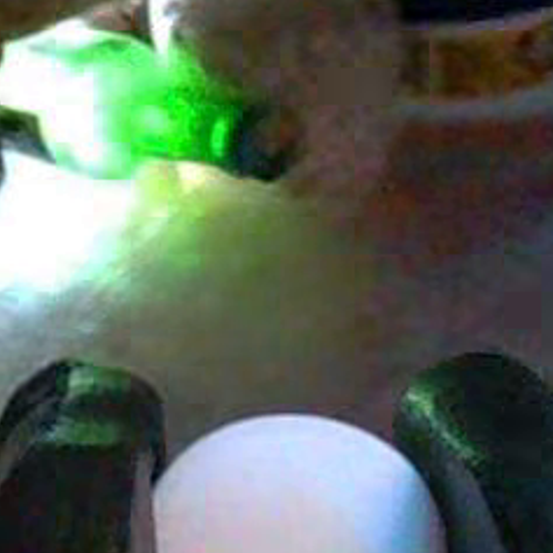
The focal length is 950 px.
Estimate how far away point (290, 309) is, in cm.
31.2
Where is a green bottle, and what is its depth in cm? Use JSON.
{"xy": [115, 103], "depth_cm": 39.6}
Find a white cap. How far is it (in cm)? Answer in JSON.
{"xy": [302, 535], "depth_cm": 8.1}
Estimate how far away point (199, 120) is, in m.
0.37
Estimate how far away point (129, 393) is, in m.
0.09
